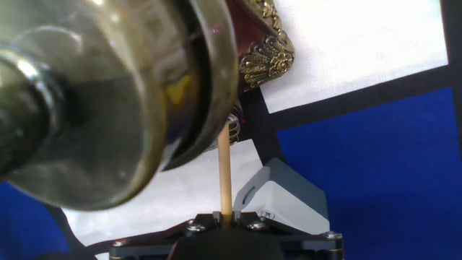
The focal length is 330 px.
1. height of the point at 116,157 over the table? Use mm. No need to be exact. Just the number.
253
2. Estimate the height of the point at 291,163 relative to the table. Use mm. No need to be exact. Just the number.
0
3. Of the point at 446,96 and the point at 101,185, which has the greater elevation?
point at 101,185
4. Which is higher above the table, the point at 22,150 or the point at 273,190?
point at 22,150
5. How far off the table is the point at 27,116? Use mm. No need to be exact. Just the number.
257
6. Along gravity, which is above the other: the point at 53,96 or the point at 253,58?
point at 53,96
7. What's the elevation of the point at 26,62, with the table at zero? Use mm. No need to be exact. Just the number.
251
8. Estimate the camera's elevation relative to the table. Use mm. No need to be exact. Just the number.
293
